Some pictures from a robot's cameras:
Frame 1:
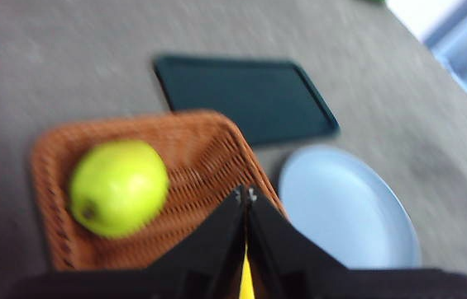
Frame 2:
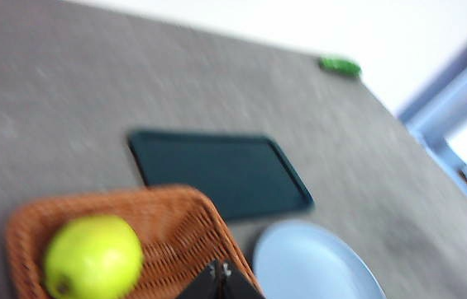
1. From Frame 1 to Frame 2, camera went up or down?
Up
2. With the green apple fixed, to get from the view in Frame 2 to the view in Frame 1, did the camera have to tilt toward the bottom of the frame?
Yes
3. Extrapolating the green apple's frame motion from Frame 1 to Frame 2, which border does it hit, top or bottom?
Bottom
